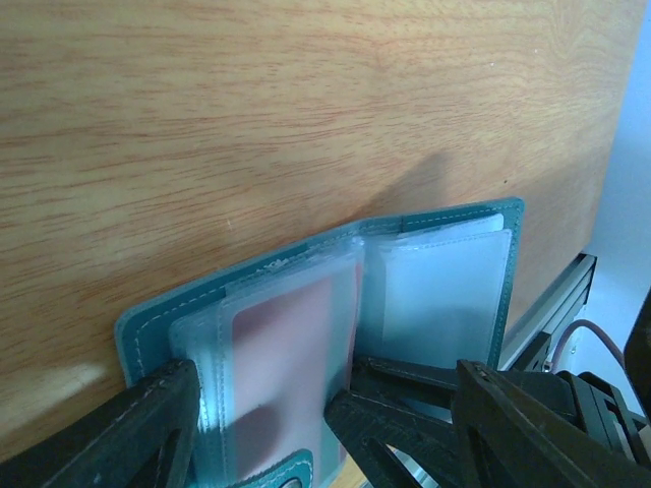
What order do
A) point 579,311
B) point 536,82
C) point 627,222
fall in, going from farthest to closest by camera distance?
point 579,311 > point 627,222 > point 536,82

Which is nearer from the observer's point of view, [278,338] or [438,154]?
[278,338]

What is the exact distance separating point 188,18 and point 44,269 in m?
0.06

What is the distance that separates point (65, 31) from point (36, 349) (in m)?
0.06

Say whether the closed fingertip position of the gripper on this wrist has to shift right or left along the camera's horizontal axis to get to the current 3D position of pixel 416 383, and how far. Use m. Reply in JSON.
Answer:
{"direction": "right", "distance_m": 0.033}

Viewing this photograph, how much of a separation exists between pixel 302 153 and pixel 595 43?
31.0 cm

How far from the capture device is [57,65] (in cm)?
6.9

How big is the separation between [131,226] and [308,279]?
4.8 cm

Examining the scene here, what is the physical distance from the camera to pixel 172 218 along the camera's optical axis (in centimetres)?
9.2

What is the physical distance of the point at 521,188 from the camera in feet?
0.85

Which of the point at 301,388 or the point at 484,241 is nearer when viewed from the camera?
the point at 301,388

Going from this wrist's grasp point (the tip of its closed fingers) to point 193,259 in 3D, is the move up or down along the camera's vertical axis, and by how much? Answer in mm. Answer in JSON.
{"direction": "up", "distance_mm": 29}

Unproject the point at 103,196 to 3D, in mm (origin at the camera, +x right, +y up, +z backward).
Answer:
(-44, 9, -80)

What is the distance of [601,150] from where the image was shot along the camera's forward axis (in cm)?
41.4

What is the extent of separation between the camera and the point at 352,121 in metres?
0.13

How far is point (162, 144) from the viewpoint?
0.09 m

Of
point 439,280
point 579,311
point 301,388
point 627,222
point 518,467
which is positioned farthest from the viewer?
point 579,311

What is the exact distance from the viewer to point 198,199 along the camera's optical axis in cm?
9.6

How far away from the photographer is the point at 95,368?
87 mm

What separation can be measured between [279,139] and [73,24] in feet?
0.17

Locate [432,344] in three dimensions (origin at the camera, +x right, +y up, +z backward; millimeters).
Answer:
(44, -41, -157)

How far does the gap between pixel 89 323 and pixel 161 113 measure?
0.155 ft

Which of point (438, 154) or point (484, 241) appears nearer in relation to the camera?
point (484, 241)

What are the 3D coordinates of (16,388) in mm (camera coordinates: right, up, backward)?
(-60, -29, -77)

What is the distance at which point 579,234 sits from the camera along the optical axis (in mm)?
429

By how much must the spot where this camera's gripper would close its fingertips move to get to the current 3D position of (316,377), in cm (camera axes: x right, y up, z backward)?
(-0.2, -1.0, -3.1)

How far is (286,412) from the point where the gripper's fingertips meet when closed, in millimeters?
31
